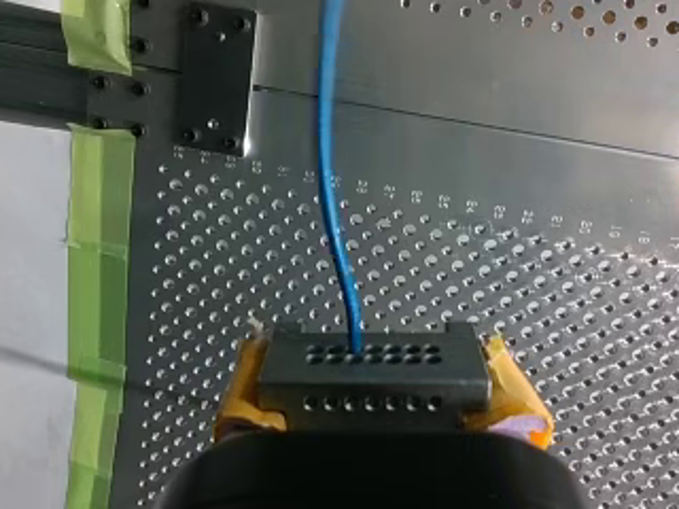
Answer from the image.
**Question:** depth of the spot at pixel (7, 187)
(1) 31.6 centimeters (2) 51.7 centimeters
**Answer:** (2) 51.7 centimeters

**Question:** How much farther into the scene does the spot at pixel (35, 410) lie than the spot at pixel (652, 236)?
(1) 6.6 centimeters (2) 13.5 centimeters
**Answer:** (2) 13.5 centimeters

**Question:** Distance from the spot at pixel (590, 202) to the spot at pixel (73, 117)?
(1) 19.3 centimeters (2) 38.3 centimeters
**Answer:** (2) 38.3 centimeters

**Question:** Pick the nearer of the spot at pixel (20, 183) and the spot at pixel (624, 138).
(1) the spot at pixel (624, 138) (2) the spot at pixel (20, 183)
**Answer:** (1) the spot at pixel (624, 138)

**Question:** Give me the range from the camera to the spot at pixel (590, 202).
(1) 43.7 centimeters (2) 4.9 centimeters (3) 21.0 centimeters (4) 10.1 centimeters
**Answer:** (1) 43.7 centimeters

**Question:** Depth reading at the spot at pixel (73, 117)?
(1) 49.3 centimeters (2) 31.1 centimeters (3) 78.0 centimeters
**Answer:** (1) 49.3 centimeters

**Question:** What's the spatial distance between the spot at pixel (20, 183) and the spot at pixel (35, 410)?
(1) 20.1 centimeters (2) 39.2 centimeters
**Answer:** (1) 20.1 centimeters

